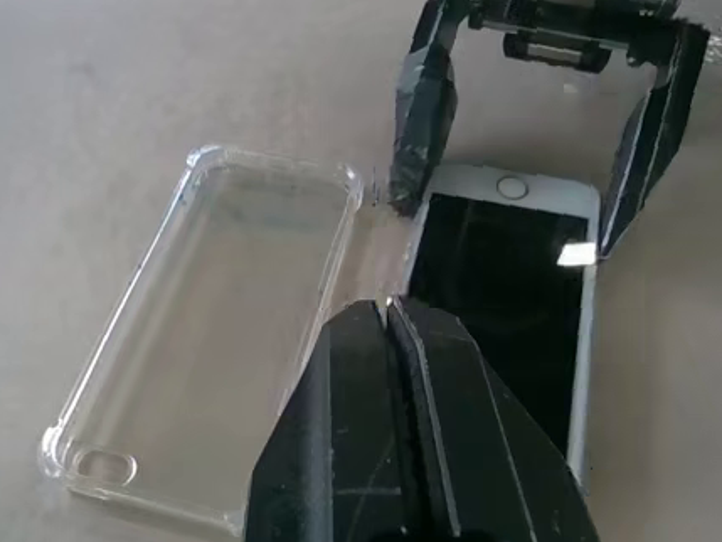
### Depth-wise, the point at (164, 66) or the point at (551, 271): which comes first?
Going with the point at (551, 271).

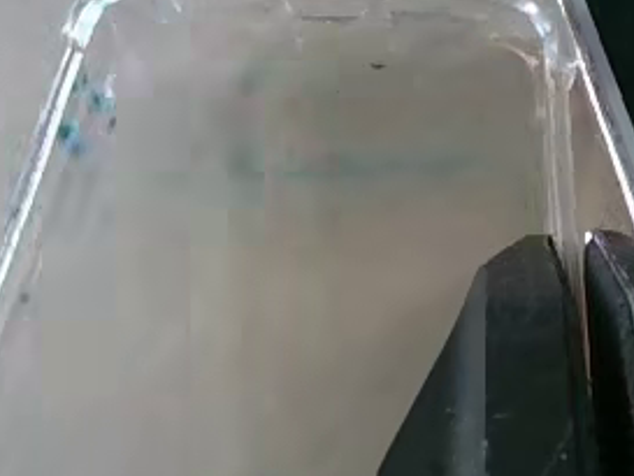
### Depth-wise, the point at (567, 84) or the point at (539, 298): which comes first?
Going with the point at (539, 298).

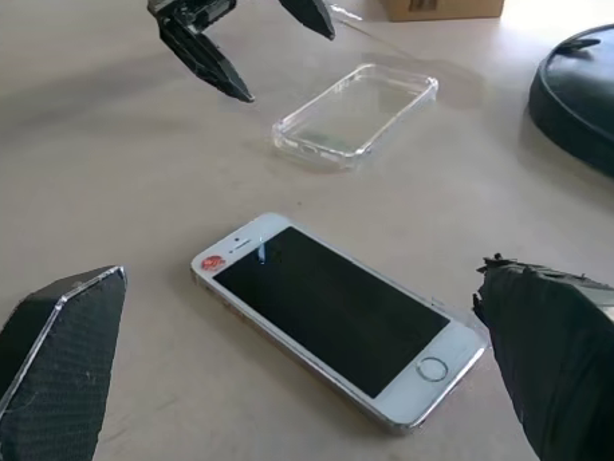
### Depth-wise, the case located at (357, 114) or the phone located at (341, 319): which comes first?
Going with the phone.

